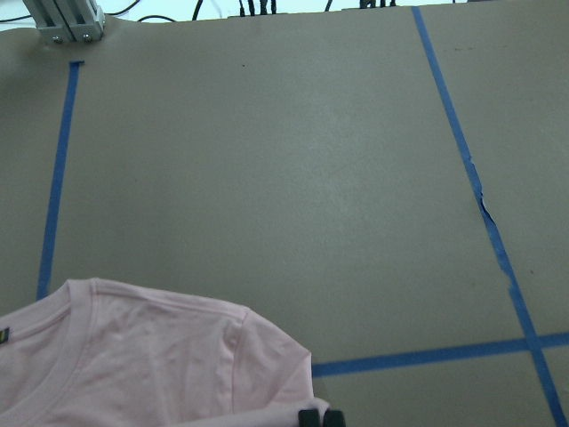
* **line length the spot at pixel (76,390) to the spot at pixel (180,168) (m):** 0.21
* **the spot at pixel (72,183)/the spot at pixel (76,390) farther from lens:** spot at pixel (72,183)
* **foreground pick, the spot at pixel (488,234) vs the spot at pixel (78,350):** spot at pixel (78,350)
